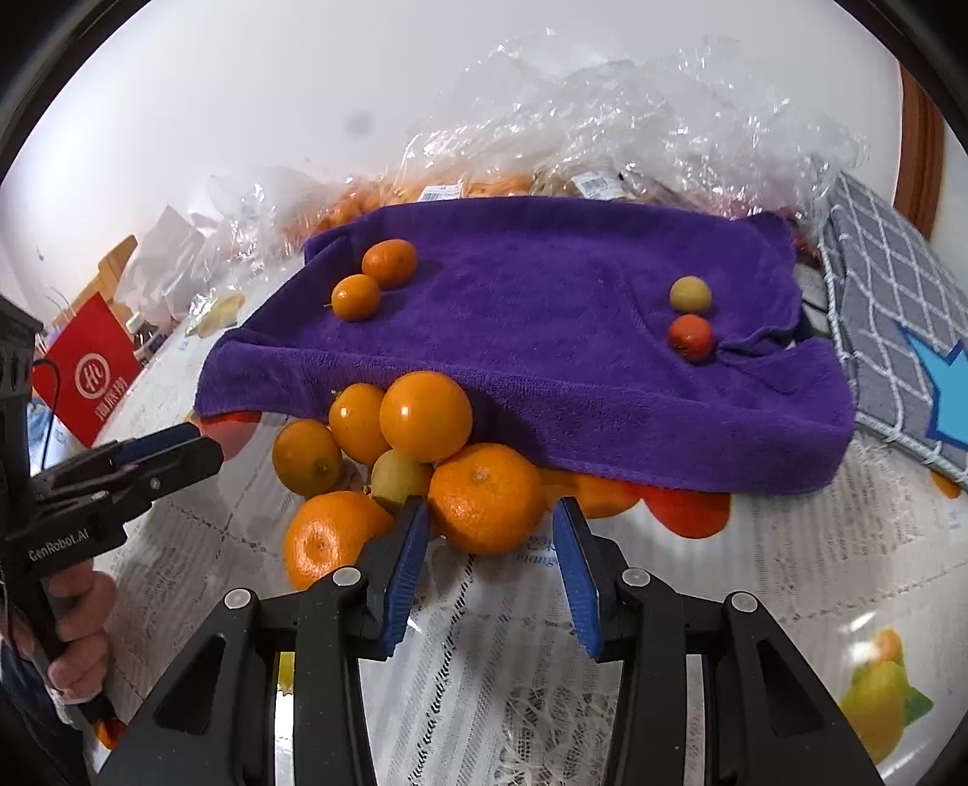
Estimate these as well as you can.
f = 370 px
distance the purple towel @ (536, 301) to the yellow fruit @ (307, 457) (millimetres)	155
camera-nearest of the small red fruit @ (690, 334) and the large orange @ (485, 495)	large orange
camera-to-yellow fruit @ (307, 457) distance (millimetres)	138
